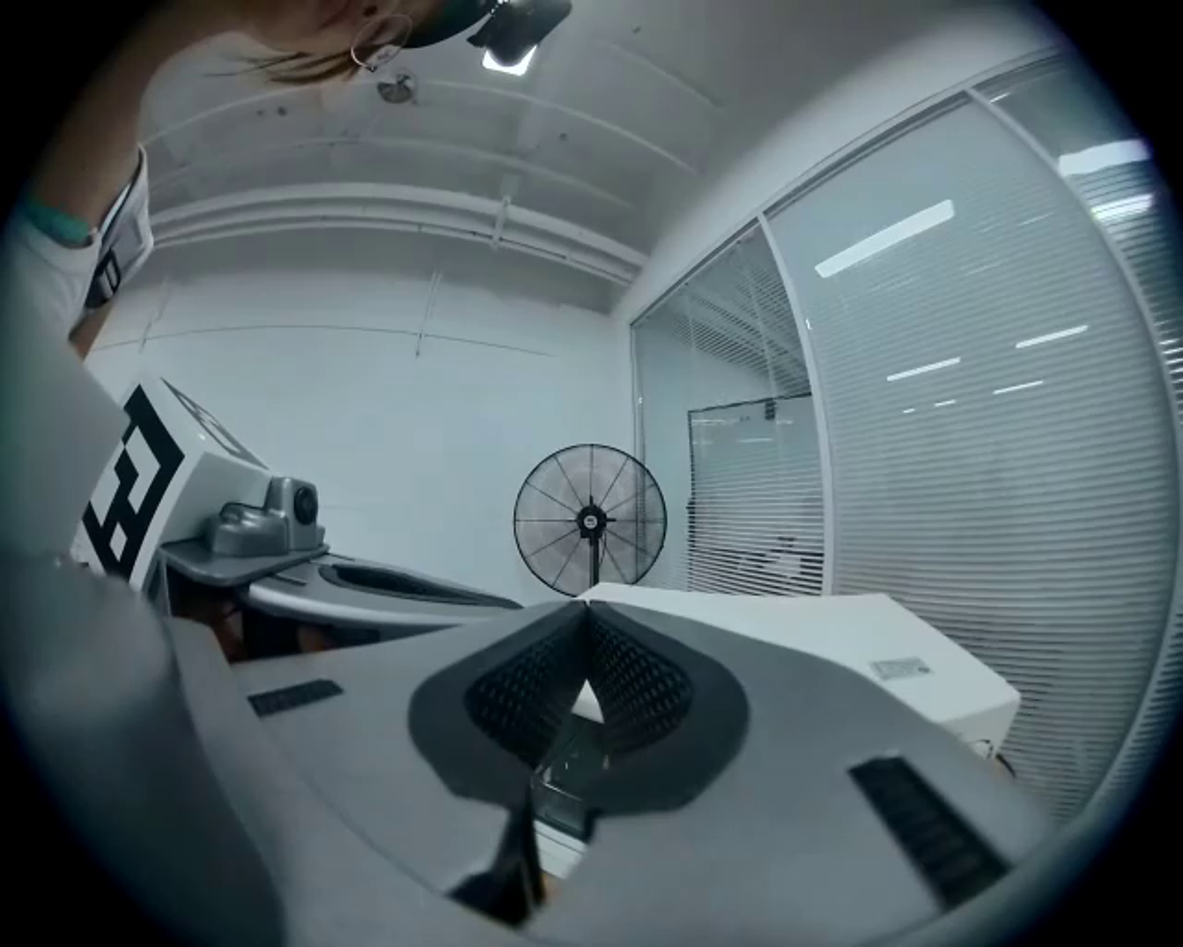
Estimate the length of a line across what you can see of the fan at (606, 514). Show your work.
Physical size ≈ 75.1 cm
Opposite edges: (516, 532), (663, 503)
Size in pixels = √((663 - 516)² + (532 - 503)²) = 150 px
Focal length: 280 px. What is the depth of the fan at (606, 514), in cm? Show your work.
Distance = focal length · physical size / size in pixels = 280 · 75.1 / 150 = 140.2 cm
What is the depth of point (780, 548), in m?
0.881
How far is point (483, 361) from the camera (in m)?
1.654
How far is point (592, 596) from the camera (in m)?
0.364
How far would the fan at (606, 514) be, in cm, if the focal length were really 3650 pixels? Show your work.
Distance = focal length · physical size / size in pixels = 3650 · 75.1 / 150 = 1827.4 cm
